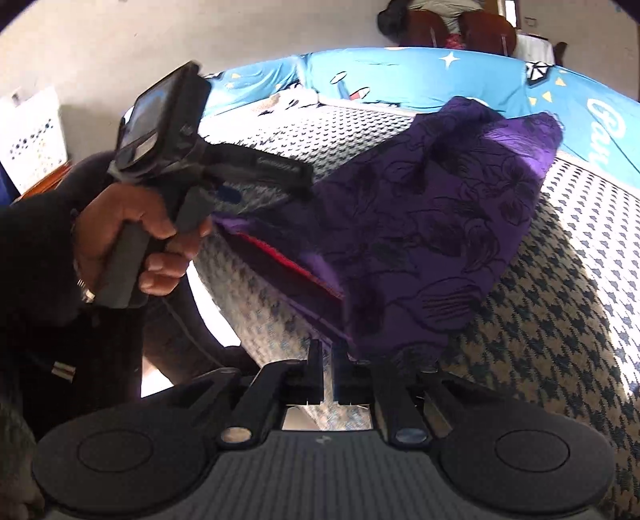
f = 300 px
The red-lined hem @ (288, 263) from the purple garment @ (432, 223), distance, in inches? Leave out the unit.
5.3
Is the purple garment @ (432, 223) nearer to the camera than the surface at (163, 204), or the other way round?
surface at (163, 204)
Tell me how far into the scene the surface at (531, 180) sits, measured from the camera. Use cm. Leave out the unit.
26.1
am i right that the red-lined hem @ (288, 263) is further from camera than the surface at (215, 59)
no
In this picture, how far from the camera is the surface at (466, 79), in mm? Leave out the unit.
470
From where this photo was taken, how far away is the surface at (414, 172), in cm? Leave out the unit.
31.1
